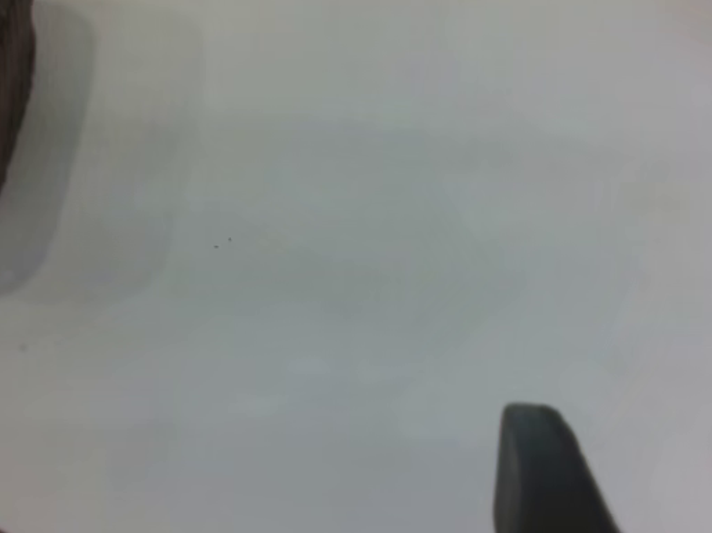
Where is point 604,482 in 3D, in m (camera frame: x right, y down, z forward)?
(0.120, 0.105, 0.419)

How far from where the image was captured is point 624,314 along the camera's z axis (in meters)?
0.46

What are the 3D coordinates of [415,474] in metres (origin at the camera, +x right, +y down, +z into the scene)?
(0.029, 0.101, 0.413)

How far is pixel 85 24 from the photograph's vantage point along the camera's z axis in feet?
1.69

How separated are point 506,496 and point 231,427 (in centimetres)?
31.5

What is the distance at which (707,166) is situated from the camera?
0.50 meters

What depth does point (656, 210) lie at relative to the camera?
0.49 metres

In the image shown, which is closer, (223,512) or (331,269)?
(223,512)

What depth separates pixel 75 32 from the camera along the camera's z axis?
1.673 ft

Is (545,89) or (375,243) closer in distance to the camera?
(375,243)

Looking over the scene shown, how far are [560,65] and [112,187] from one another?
28.0 centimetres

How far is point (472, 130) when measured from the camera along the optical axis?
50.0cm

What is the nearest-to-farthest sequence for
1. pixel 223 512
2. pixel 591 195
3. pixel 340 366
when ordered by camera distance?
pixel 223 512, pixel 340 366, pixel 591 195

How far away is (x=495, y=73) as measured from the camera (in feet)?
1.70

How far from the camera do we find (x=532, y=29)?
1.755 feet

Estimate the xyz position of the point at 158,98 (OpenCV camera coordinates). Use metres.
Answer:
(-0.117, -0.100, 0.494)

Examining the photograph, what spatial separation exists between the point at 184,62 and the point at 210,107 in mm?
37

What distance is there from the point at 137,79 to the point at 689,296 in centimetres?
33.7

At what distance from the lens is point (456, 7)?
1.766 ft

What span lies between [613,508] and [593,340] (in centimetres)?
8.5

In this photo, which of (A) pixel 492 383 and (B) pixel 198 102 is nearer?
(A) pixel 492 383

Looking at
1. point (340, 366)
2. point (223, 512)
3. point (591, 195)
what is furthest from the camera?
point (591, 195)

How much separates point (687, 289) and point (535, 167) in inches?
4.14
